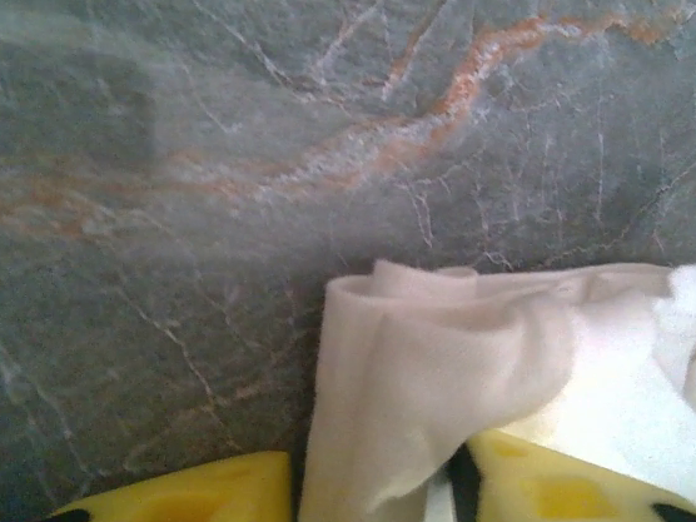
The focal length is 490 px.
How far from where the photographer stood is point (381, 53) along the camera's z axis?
0.08 metres

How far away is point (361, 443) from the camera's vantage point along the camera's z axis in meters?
0.08

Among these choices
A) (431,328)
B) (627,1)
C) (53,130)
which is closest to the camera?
(53,130)

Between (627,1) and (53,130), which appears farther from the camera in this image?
(627,1)

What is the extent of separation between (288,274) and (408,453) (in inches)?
1.45

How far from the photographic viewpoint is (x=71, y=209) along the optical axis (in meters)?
0.07

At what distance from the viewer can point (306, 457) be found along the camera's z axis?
0.309 feet

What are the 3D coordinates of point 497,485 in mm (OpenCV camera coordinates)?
(21, 32, 69)

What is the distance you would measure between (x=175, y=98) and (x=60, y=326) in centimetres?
3.5

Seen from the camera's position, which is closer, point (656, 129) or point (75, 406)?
point (75, 406)

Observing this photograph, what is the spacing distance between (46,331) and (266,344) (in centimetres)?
3.2

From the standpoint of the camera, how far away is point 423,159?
9.4cm

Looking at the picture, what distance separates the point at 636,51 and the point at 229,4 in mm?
102

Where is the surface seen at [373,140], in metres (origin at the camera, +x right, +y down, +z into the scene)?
(0.005, -0.021, 0.087)

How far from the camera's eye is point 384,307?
87 millimetres

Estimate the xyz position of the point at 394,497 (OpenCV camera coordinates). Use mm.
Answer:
(8, 41, 84)

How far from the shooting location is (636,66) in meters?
0.12

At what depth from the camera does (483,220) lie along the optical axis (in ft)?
0.34

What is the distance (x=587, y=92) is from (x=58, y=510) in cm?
12.9

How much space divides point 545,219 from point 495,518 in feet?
0.23

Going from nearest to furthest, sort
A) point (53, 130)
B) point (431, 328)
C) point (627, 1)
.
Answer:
point (53, 130) < point (431, 328) < point (627, 1)

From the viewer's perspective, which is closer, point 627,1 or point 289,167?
point 289,167

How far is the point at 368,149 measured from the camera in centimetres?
8.7
